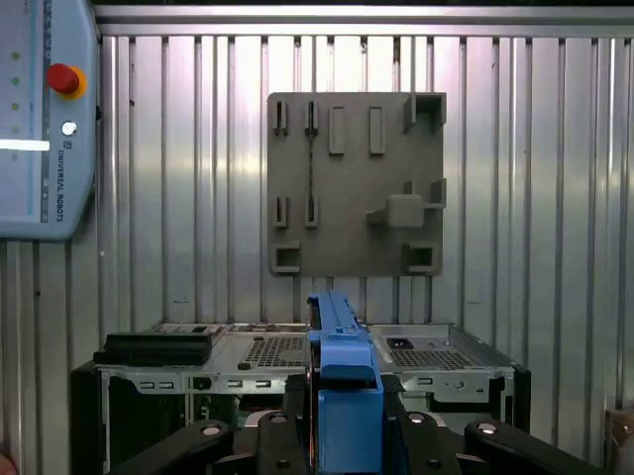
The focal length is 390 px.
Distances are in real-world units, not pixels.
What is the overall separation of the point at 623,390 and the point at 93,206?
68.8 centimetres

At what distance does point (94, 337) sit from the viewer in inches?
18.89

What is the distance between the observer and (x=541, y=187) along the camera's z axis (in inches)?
18.68

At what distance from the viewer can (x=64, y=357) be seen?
480mm

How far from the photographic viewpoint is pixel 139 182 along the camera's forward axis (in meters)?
0.475

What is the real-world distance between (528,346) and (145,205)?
499 mm

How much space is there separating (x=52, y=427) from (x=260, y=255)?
0.336 metres

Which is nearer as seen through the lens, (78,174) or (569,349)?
(78,174)

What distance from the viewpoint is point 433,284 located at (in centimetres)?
47.6

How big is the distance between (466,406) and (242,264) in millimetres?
286

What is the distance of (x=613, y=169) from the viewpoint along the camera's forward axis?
1.555 ft

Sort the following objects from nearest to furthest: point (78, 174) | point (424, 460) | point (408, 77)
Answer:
point (424, 460) < point (78, 174) < point (408, 77)

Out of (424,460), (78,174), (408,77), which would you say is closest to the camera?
(424,460)

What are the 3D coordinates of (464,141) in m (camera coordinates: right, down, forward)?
(0.181, -0.122, 0.474)

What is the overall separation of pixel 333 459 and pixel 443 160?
16.09 inches

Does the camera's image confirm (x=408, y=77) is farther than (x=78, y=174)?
Yes

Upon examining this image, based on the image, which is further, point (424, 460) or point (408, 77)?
point (408, 77)

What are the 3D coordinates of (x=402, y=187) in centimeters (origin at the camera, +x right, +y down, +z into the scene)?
(10.4, -6.4, 46.5)

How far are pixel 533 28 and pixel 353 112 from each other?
0.795 feet

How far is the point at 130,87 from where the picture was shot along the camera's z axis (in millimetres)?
475

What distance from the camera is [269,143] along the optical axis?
466 millimetres

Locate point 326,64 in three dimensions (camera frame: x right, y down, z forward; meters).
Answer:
(0.014, -0.214, 0.472)

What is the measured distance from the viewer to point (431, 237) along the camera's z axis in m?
0.469
